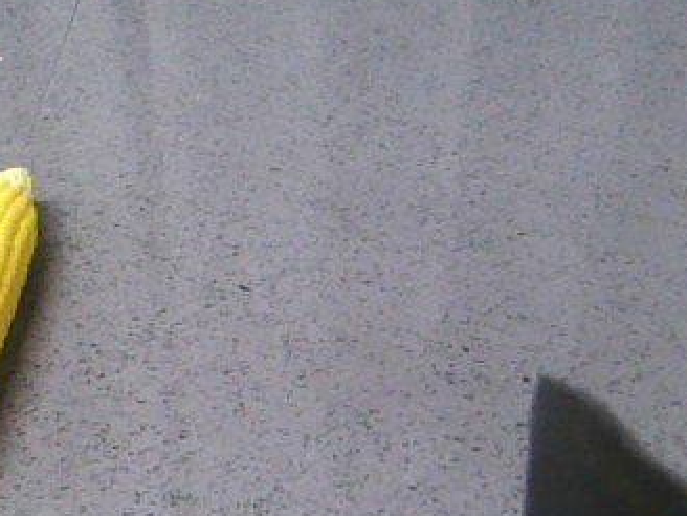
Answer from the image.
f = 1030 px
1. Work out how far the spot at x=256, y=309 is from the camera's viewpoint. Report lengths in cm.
I'd estimate 44.6 cm.
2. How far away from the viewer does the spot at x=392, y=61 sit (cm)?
62.1 cm from the camera.
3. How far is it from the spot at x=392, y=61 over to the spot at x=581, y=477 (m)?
Straight line: 0.536 m.
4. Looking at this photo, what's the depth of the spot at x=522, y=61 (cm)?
Depth: 62.4 cm.
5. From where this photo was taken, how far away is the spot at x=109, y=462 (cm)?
Maybe 37.7 cm.
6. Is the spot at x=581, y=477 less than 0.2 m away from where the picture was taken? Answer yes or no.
yes
